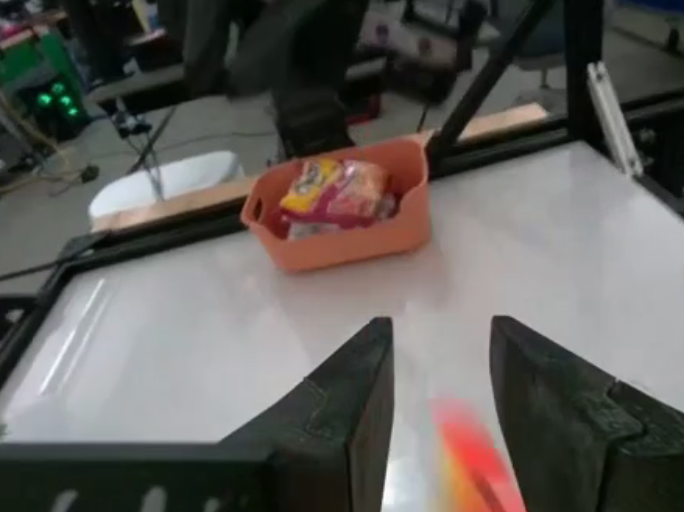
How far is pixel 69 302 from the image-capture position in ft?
2.189

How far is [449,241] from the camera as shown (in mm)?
554

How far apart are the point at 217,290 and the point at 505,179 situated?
0.381 meters

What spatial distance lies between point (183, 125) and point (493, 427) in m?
3.991

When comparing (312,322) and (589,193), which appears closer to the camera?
(312,322)

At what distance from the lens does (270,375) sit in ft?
1.523

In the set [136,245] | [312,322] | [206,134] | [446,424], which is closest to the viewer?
[446,424]

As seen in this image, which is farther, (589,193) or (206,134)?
(206,134)

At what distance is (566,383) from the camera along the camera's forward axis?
7.1cm

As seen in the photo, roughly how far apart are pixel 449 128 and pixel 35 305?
560 millimetres

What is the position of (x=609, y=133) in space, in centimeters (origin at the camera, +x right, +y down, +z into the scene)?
(33.2, -15.3, 59.2)

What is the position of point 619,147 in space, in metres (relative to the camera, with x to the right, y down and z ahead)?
(0.339, -0.134, 0.582)

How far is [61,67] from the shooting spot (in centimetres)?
499.7

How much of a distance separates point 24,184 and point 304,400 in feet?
15.433

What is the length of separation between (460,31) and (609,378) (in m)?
0.199

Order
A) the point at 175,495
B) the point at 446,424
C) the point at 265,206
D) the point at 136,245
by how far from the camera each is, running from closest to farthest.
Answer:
the point at 175,495 → the point at 446,424 → the point at 265,206 → the point at 136,245

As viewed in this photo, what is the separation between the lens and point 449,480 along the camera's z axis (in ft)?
1.090

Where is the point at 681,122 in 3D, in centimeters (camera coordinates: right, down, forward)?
(47.0, -18.6, 64.8)

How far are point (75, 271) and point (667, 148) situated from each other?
2.755ft

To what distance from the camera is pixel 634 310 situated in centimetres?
39.9

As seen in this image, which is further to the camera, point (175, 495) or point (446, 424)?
point (446, 424)

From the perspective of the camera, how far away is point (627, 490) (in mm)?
52

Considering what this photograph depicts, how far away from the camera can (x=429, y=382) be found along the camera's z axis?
40.5cm
